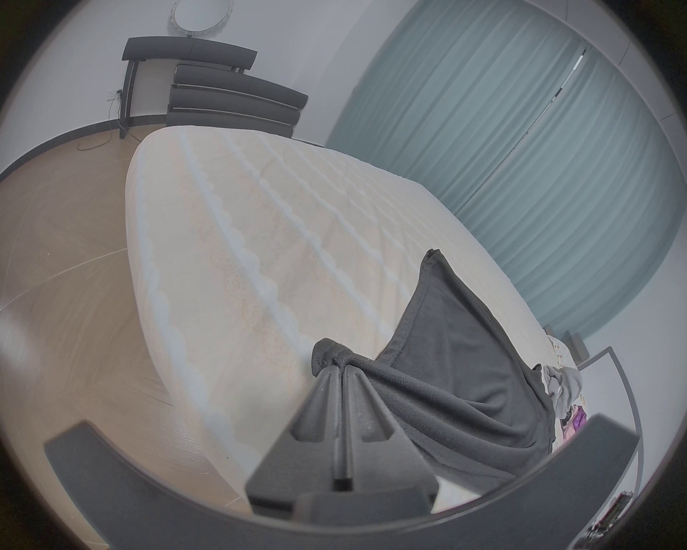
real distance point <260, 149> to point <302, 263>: 26.8 centimeters.
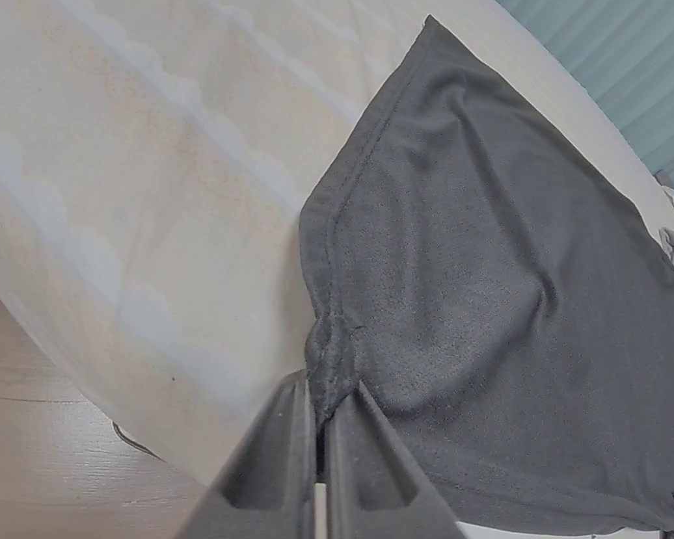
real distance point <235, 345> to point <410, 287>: 7.7 centimeters.
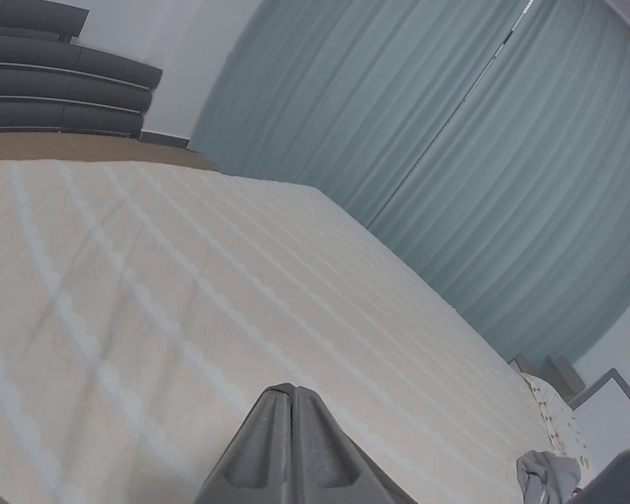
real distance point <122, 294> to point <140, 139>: 196.6 centimeters.
